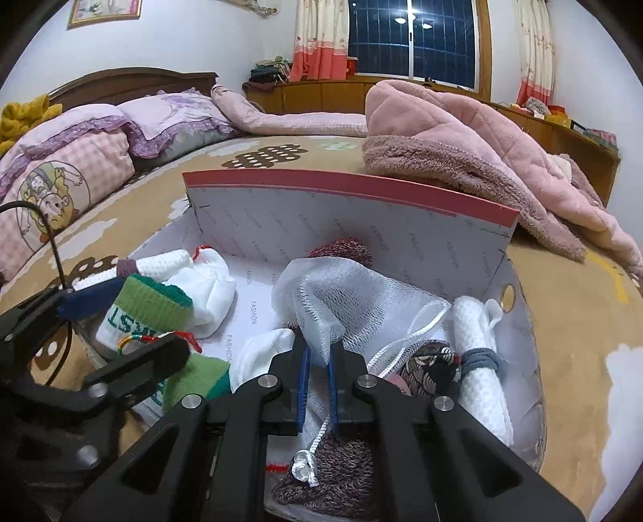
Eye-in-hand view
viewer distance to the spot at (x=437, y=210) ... 13.8 centimeters.
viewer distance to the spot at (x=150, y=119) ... 61.3 centimeters.
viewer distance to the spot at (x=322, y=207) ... 17.1 centimeters.
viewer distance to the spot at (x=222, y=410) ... 6.7 centimeters.
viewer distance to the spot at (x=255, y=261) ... 22.8 centimeters.
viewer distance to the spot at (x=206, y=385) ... 10.0 centimeters.
